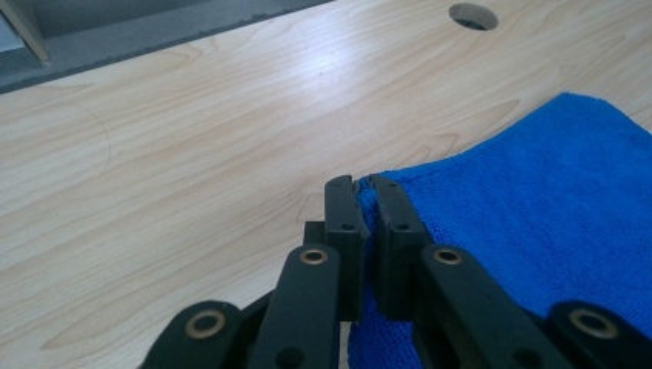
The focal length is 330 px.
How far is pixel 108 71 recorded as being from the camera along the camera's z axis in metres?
0.247

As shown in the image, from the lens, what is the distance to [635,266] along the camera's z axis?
0.603ft

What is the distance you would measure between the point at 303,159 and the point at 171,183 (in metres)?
0.080

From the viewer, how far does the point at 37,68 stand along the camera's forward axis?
107.9 centimetres

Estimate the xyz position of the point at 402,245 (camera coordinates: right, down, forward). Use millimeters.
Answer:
(18, 14, 79)

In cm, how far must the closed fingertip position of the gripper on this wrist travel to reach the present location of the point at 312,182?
9.3

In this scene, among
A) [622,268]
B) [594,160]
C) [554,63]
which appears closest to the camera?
[622,268]

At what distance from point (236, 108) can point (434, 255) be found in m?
0.196

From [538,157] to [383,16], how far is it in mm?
191

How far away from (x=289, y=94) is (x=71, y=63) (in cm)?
123.8

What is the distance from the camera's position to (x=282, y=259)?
0.176 meters

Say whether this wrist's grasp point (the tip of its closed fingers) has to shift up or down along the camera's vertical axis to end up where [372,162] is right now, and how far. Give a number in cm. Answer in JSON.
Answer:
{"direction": "up", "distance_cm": 2.2}

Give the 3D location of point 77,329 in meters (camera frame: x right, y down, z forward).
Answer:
(-0.113, 0.066, 0.150)

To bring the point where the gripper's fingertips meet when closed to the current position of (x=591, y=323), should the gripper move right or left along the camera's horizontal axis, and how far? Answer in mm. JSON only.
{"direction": "right", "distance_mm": 37}

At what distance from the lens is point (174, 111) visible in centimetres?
22.8

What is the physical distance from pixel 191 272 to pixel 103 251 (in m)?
0.048

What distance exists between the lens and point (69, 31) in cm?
119.7

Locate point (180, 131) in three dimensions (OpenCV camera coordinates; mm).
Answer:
(-96, -35, 219)

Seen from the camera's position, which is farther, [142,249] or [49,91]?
[49,91]

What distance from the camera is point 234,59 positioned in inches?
10.40

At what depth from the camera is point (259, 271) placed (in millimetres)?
171

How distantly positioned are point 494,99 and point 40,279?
1.013 ft

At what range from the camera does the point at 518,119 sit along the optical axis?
9.80 inches

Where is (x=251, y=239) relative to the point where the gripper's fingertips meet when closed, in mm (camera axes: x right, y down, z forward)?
(-50, 22, 67)

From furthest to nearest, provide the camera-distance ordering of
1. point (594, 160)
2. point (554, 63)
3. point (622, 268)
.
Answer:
point (554, 63) → point (594, 160) → point (622, 268)

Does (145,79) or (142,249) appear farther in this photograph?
(145,79)
